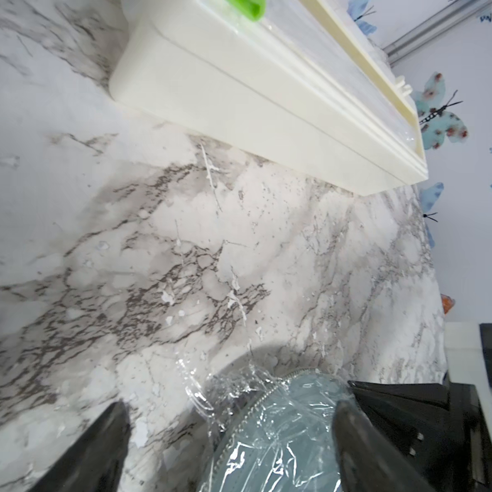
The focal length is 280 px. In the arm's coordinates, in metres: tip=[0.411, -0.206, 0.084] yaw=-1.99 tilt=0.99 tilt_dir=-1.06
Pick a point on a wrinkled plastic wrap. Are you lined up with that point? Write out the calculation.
Wrinkled plastic wrap: pixel (268, 416)
Going straight down, the gripper lands at: (136, 386)
Offset right in the image ~ 0.086 m
Offset up in the image ~ -0.024 m
Image right, in the arm's axes = (cos(yaw), sin(yaw)) = (cos(-1.99), sin(-1.99)) = (-0.407, -0.913)
Image up, in the arm's axes = (-sin(yaw), cos(yaw)) = (0.913, -0.407)
Move = offset right * image right + offset up * image up = 0.086 * (-0.407, -0.913) + (-0.024) * (0.913, -0.407) = (-0.057, -0.069) m
Goal = tip + move = (0.411, -0.206) + (-0.057, -0.069) = (0.354, -0.275) m
Distance to move = sqrt((-0.057)**2 + (-0.069)**2) = 0.089 m
Lined up (within 0.02 m)? 0.089 >= 0.02, so no
